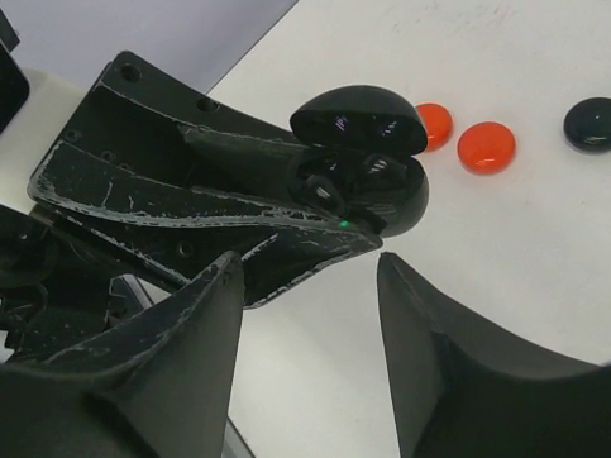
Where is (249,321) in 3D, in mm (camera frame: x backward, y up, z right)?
(-472, -87, -52)

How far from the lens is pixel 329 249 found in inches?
7.12

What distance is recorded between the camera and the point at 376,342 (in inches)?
16.09

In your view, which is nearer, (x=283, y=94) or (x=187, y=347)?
(x=187, y=347)

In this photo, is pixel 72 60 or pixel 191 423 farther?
pixel 72 60

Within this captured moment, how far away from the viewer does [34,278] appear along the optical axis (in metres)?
0.26

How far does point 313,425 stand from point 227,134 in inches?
11.39

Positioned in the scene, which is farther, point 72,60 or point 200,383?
point 72,60

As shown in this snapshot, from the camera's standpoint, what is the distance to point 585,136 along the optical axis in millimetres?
386

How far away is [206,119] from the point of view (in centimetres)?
19.6

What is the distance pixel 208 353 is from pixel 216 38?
2.279 ft

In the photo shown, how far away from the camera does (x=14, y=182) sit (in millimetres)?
187

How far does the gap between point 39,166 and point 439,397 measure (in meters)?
0.16

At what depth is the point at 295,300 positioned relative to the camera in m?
0.46

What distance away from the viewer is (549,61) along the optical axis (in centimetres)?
44.8

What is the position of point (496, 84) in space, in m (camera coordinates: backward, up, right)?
(-0.463, 0.140, 0.184)

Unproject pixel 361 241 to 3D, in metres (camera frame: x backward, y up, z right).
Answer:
(-0.170, -0.004, 0.019)

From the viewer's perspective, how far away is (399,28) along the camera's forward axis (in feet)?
1.81

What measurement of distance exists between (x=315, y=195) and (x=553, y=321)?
0.27 metres

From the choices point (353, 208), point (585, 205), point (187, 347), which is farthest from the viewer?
point (585, 205)

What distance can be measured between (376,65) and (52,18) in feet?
1.26

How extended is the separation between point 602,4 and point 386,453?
44.8 centimetres

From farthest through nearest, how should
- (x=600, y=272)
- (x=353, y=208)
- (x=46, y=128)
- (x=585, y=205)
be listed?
(x=585, y=205) → (x=600, y=272) → (x=46, y=128) → (x=353, y=208)
